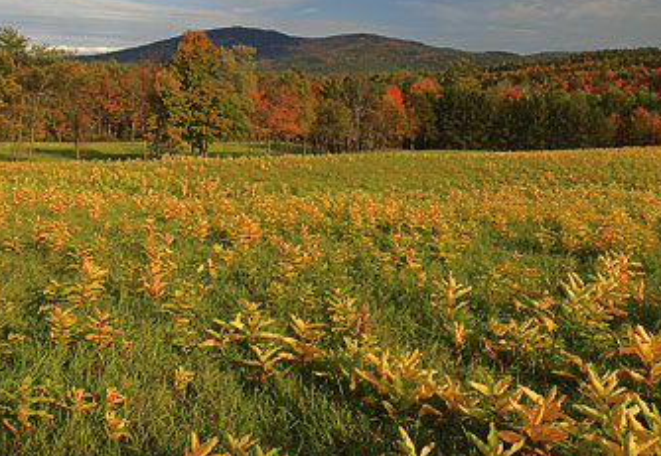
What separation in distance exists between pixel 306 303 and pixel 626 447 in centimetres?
296

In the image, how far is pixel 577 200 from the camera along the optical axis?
12017 millimetres

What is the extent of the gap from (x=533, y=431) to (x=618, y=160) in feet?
94.1

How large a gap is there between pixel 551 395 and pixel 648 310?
119 inches

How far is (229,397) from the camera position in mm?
3271

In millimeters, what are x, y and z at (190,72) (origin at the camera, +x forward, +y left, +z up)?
(37036, 11531, 12979)

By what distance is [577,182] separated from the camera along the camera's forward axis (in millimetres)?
19692

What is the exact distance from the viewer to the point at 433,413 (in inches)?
113

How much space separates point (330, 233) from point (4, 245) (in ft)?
15.8

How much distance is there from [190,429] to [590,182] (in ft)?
67.3

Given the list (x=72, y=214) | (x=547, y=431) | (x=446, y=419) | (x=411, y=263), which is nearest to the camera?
(x=547, y=431)

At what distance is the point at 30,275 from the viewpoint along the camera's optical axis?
572cm

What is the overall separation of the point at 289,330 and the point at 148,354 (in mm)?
1136

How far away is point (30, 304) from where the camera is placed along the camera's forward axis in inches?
190

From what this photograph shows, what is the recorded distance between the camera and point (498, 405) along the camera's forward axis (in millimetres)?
2433

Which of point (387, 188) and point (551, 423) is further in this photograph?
point (387, 188)

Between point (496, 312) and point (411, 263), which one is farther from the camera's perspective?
point (411, 263)

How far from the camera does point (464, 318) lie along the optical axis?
444 cm

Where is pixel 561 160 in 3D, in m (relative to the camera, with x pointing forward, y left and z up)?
(27.02, -13.49, 4.07)

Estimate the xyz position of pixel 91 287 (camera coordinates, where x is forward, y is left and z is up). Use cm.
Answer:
(458, 229, -53)

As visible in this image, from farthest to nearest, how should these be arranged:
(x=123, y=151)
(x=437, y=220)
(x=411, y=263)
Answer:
(x=123, y=151)
(x=437, y=220)
(x=411, y=263)

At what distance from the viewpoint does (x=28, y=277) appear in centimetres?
564

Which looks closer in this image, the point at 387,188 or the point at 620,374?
the point at 620,374
